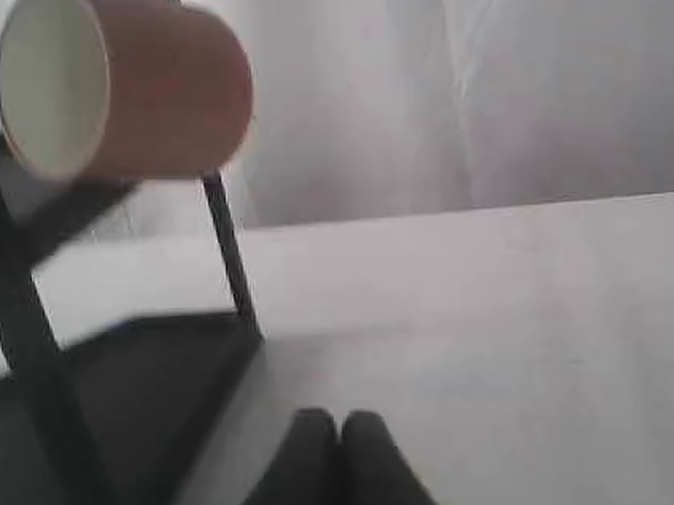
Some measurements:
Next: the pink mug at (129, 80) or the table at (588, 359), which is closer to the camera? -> the pink mug
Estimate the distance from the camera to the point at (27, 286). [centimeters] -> 33.3 centimetres
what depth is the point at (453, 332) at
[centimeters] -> 53.7 centimetres
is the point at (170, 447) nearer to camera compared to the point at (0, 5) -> yes
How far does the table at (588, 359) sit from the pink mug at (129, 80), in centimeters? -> 31.7 centimetres
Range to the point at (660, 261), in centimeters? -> 58.5 centimetres
